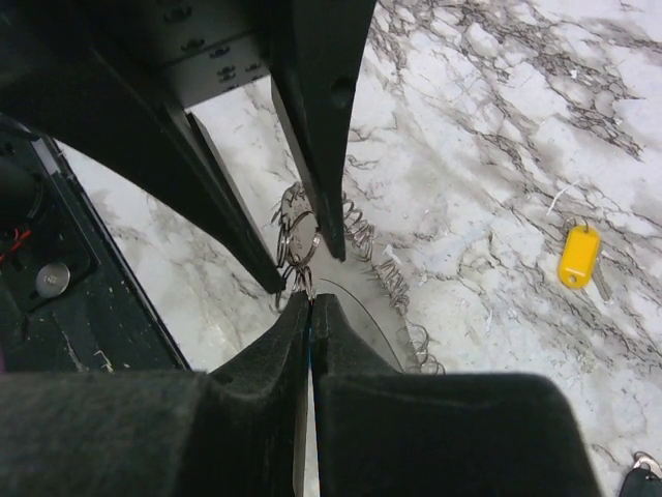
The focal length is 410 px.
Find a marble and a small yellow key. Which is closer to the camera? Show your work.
Marble: pixel (507, 121), depth ≈ 33.8 cm
Small yellow key: pixel (582, 242), depth ≈ 29.8 cm
Depths: 29.8 < 33.8
Closer: small yellow key
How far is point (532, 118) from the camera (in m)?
0.337
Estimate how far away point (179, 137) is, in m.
0.099
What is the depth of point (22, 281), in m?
0.340
